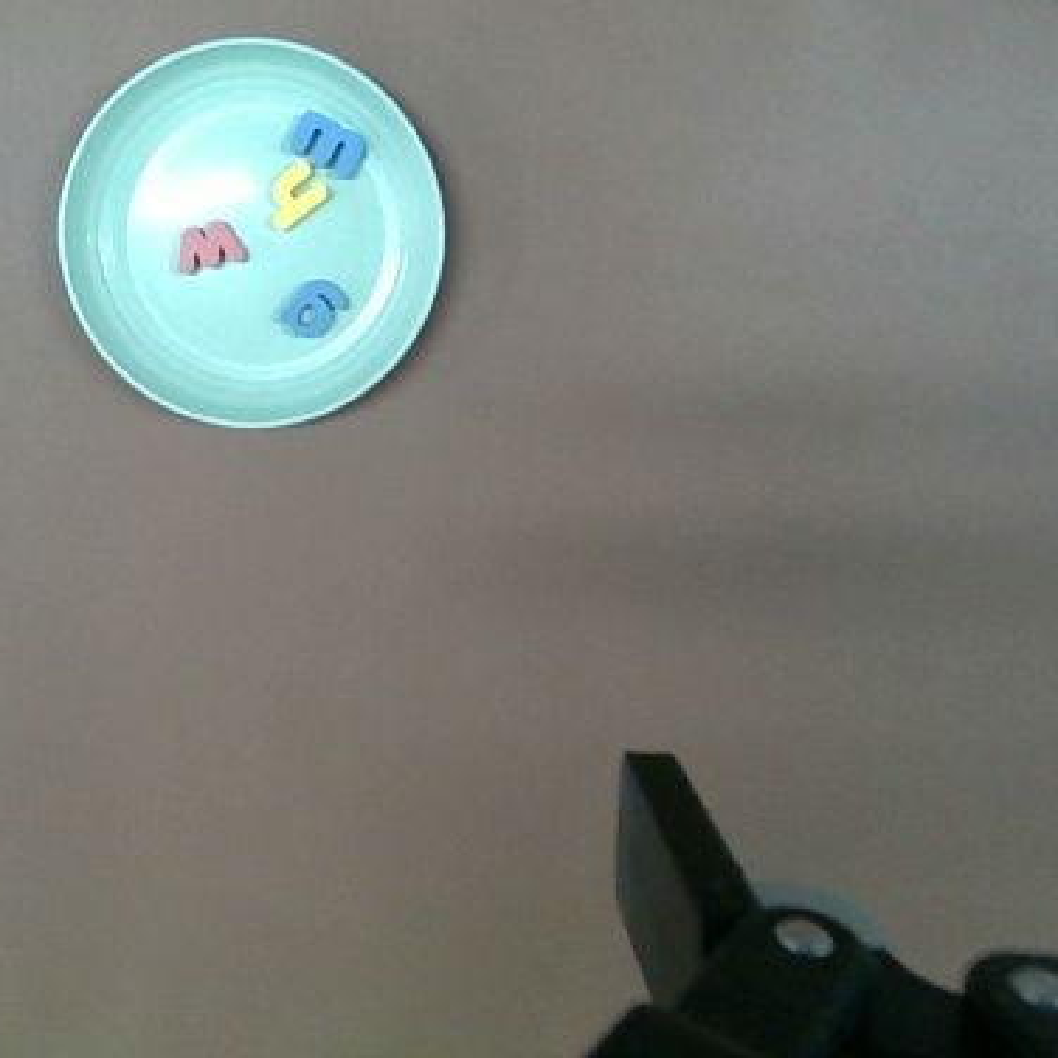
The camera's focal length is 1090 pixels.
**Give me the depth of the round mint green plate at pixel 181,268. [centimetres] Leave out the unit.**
58.3

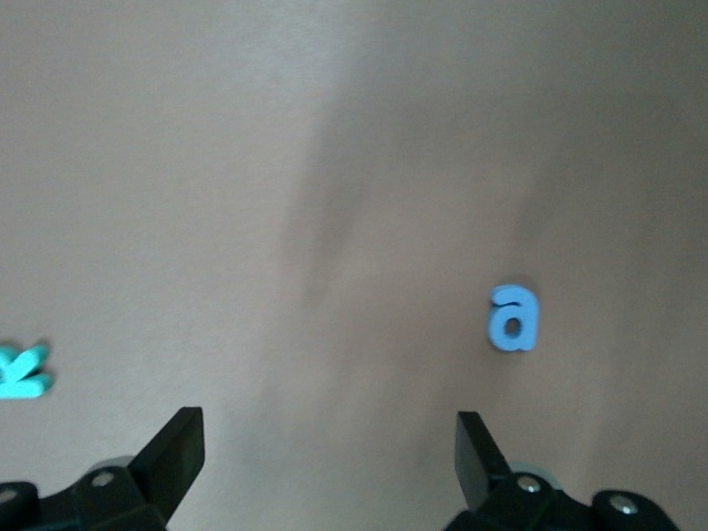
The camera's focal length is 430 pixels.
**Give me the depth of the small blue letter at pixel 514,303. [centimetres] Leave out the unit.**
21.3

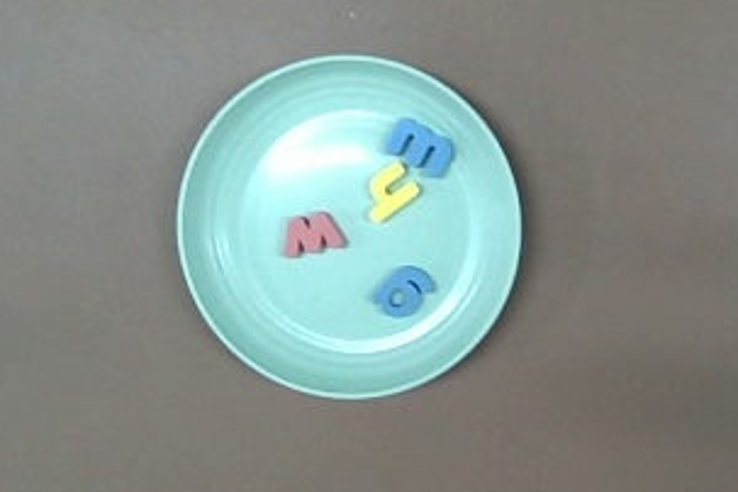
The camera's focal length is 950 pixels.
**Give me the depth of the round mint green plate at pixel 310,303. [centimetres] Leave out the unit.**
57.2

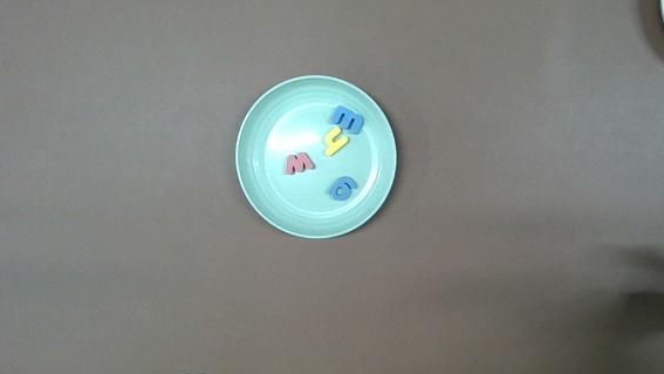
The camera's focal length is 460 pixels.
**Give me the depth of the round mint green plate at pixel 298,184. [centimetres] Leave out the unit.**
58.7

